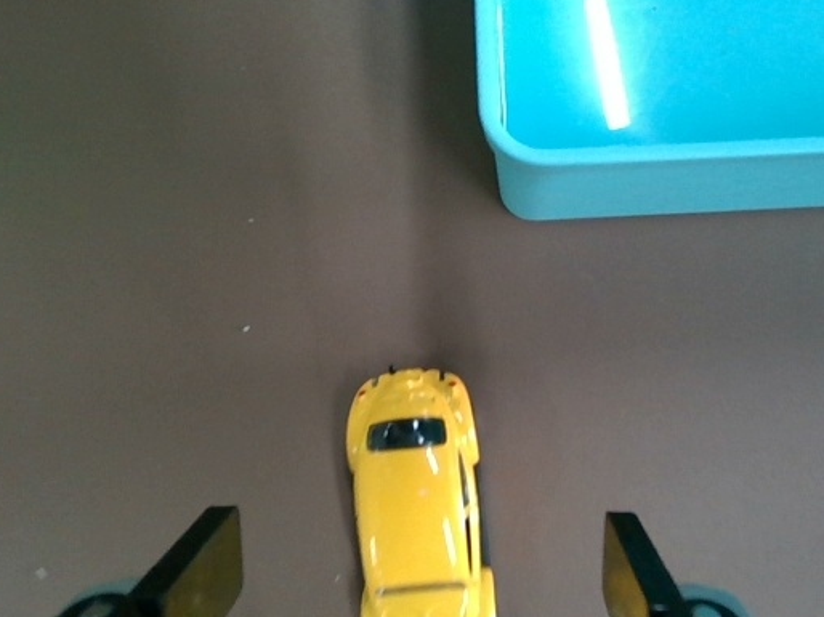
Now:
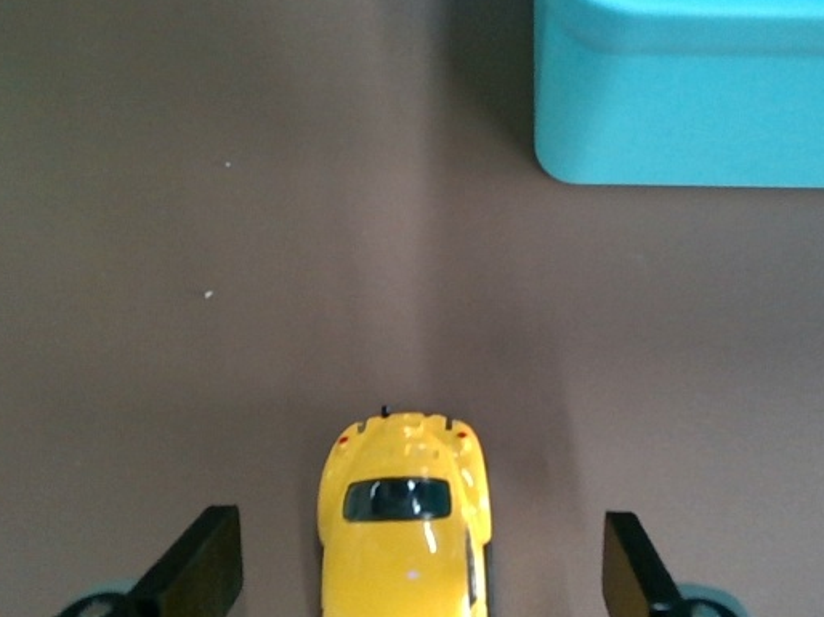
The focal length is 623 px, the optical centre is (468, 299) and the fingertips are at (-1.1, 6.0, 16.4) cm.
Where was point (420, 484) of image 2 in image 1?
[422, 423]
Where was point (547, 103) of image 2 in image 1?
[504, 180]
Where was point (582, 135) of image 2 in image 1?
[532, 202]
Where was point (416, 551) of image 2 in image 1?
[422, 472]
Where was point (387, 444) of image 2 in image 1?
[395, 394]
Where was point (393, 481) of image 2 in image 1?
[401, 422]
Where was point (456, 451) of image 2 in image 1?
[448, 396]
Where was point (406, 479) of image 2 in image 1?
[411, 420]
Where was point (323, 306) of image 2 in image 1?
[335, 302]
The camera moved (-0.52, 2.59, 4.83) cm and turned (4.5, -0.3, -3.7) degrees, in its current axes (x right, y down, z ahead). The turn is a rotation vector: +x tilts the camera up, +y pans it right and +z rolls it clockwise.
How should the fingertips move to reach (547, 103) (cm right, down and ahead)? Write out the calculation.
Same point in image 1: (504, 180)
Lens distortion: small
Without the rotation = (504, 180) rotated by (-4.5, 0.3, 3.7) degrees = (513, 233)
Disparity in y = 233 - 103 = 130 px
Pixels from centre = 233 - 299 = -66 px
Depth = (focal length · move down - pixels from centre · move ahead) / disparity = (623 · 2.59 - (-66) · 4.83) / 130 = (1613.57 - (-318.78)) / 130 = 1932.35 / 130 = 14.9 cm
Right of the camera = (x - centre x) · depth / focal length = (547 - 468) · 14.9 / 623 = 1.9 cm
Down from the camera = (y - centre y) · depth / focal length = (103 - 299) · 14.9 / 623 = -4.7 cm
Offset = (right, down, depth) - fingertips = (1.9, -4.7, 14.9) - (-1.1, 6.0, 16.4) = (3.0, -10.7, -1.5) cm
Would closing now pinch that exact spot? no
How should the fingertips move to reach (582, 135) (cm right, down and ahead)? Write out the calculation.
Same point in image 1: (532, 202)
Lens distortion: small
Without the rotation = (532, 202) rotated by (-4.5, 0.3, 3.7) degrees = (539, 256)
Disparity in y = 256 - 135 = 121 px
Pixels from centre = 256 - 299 = -43 px
Depth = (focal length · move down - pixels from centre · move ahead) / disparity = (623 · 2.59 - (-43) · 4.83) / 121 = (1613.57 - (-207.69)) / 121 = 1821.26 / 121 = 15.1 cm
Right of the camera = (x - centre x) · depth / focal length = (582 - 468) · 15.1 / 623 = 2.8 cm
Down from the camera = (y - centre y) · depth / focal length = (135 - 299) · 15.1 / 623 = -4.0 cm
Offset = (right, down, depth) - fingertips = (2.8, -4.0, 15.1) - (-1.1, 6.0, 16.4) = (3.9, -10.0, -1.3) cm
Would closing now pinch that exact spot? no
